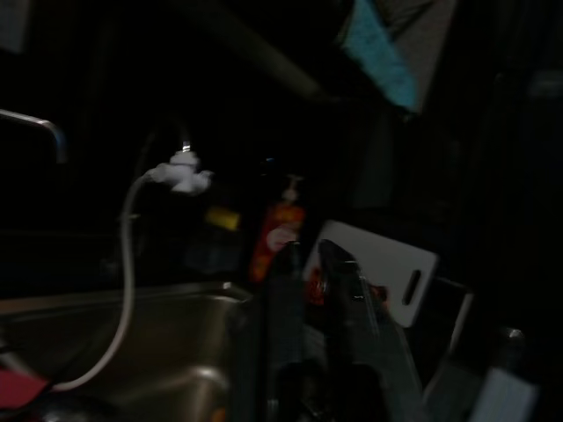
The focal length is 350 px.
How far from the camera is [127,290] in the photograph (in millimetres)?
590

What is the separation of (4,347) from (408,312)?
70.3 cm

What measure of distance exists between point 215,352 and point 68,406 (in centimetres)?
48.3

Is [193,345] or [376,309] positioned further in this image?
[193,345]

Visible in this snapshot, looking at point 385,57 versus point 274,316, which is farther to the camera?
point 385,57

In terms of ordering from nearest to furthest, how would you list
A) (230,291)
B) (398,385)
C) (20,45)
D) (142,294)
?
1. (398,385)
2. (20,45)
3. (142,294)
4. (230,291)

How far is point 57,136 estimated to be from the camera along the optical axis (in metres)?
0.351

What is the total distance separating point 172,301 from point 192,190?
0.275m

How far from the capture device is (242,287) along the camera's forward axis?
2.647ft

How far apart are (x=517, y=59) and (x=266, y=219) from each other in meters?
0.721

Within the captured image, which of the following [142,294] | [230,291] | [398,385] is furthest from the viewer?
[230,291]

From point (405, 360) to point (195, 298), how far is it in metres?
0.704

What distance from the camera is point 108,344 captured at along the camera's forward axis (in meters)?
0.593

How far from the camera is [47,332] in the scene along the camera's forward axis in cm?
50.4

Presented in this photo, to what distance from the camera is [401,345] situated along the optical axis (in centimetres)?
7.1

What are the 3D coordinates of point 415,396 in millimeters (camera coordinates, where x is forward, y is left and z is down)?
(63, -24, 32)

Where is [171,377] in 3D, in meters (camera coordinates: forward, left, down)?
(0.716, 0.227, 0.326)

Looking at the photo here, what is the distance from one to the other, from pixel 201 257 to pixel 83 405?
0.483 m

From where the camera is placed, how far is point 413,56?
2.192 feet

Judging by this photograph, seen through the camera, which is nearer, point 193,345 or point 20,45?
point 20,45

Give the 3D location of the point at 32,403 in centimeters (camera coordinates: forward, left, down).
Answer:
(29.6, 21.3, 15.7)

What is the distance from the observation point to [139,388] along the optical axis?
651 mm

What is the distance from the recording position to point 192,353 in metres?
0.754
